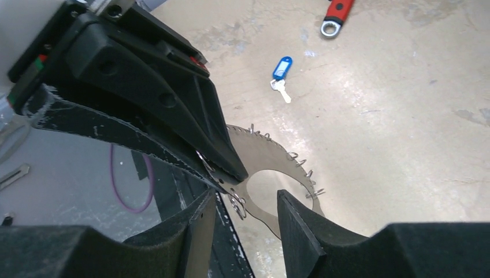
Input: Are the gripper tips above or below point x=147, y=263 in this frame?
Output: above
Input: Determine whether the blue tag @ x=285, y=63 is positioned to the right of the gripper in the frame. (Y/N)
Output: Y
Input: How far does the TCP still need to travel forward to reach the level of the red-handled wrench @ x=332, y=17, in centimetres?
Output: 36.7 cm
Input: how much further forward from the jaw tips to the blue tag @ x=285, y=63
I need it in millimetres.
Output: 319 mm
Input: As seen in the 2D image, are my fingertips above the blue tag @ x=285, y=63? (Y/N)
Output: N
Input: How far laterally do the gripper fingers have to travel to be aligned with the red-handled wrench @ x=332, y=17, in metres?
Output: right: 0.146 m
